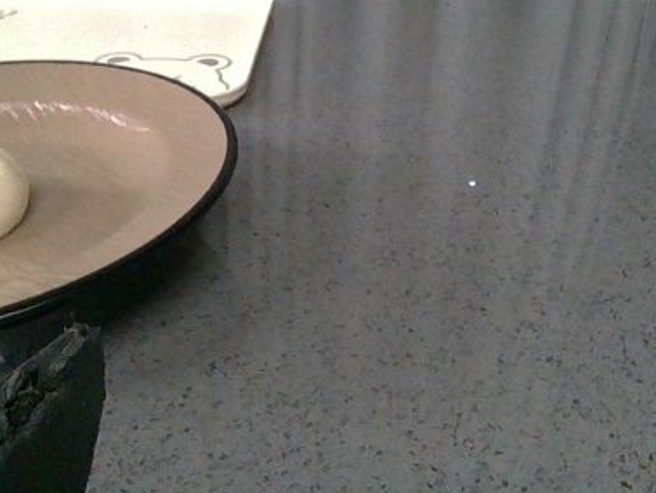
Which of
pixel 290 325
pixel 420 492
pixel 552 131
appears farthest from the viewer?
pixel 552 131

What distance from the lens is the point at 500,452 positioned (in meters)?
0.23

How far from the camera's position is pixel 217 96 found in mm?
440

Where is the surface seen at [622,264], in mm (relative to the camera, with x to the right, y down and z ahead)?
(133, 8, 316)

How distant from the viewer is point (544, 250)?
323mm

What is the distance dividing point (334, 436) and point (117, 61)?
1.252 ft

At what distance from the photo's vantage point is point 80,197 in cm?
31.6

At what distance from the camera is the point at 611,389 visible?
0.826ft

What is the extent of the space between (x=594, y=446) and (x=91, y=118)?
27.5cm

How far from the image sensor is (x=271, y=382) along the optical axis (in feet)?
0.82

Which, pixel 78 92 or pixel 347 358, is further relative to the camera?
pixel 78 92

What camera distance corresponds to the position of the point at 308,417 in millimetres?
237

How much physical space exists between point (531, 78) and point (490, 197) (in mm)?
188

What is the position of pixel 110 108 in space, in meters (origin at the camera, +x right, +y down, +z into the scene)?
(-0.113, -0.072, 0.352)

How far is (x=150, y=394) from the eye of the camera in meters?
0.24

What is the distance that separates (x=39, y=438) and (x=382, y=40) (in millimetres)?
538

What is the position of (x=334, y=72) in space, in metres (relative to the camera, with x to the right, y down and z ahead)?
(0.004, -0.132, 0.513)

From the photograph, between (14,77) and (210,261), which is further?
(14,77)

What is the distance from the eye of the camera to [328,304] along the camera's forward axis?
28.7 cm

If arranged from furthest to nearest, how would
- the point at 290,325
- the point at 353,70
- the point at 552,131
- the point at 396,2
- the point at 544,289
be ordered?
the point at 396,2
the point at 353,70
the point at 552,131
the point at 544,289
the point at 290,325

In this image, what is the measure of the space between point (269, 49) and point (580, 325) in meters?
0.36

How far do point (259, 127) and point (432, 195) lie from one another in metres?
0.13

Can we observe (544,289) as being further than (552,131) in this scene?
No
